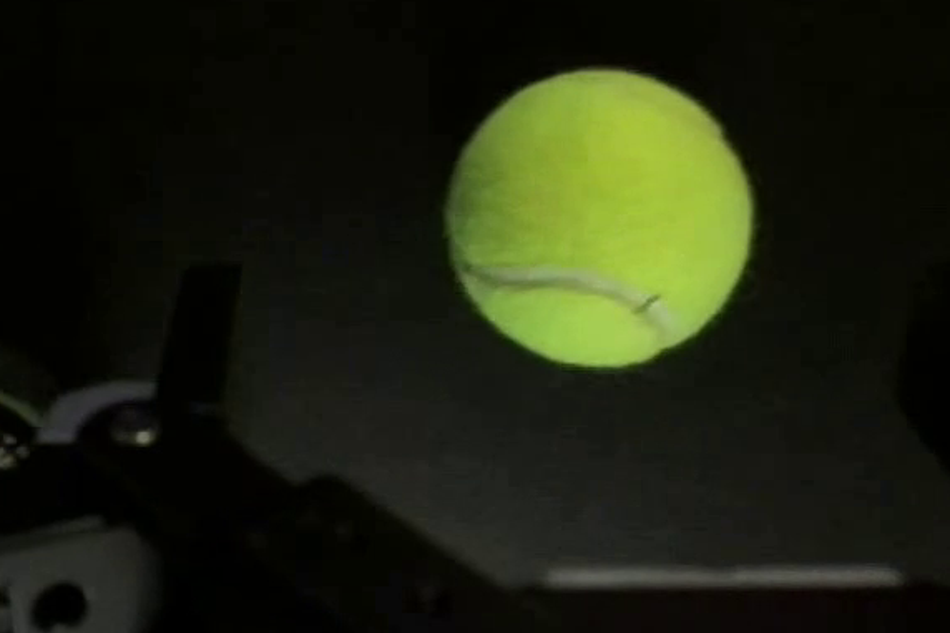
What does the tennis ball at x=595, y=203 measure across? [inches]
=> 2.6 inches
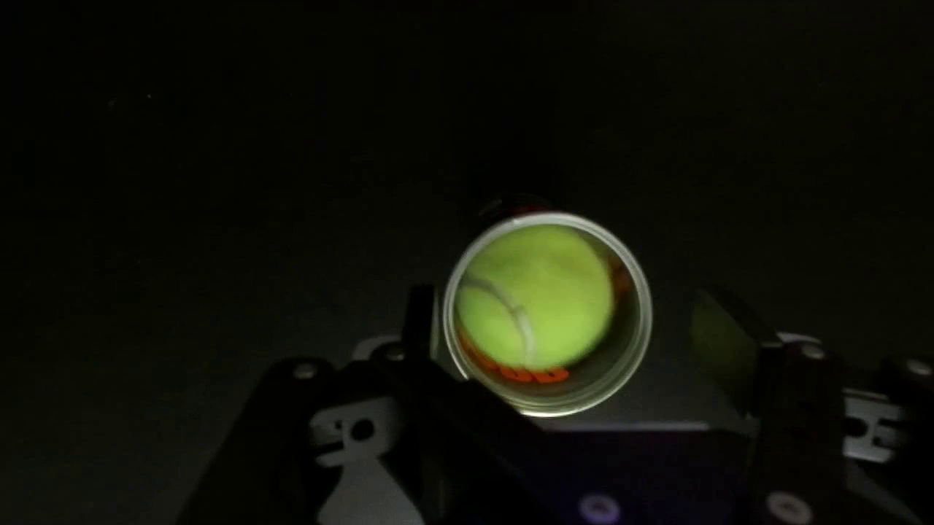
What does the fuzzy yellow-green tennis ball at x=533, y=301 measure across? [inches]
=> 2.2 inches
